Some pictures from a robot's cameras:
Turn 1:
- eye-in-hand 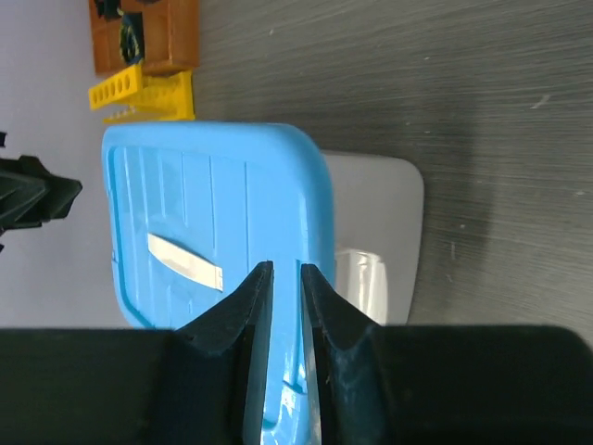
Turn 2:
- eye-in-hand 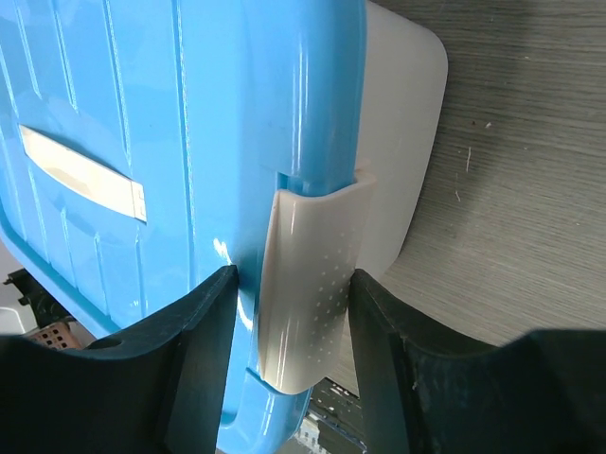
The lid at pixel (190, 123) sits 13 cm from the camera.
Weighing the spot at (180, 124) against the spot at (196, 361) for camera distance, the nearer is the spot at (196, 361).
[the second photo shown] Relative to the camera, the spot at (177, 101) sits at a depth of 13 cm.
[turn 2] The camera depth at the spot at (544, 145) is 22 cm.
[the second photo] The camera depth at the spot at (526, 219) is 24 cm.
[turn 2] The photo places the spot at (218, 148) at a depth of 13 cm.
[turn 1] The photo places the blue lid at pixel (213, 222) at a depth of 28 cm.
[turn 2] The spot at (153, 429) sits 7 cm from the camera.
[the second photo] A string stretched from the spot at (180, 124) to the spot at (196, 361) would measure 9 cm.
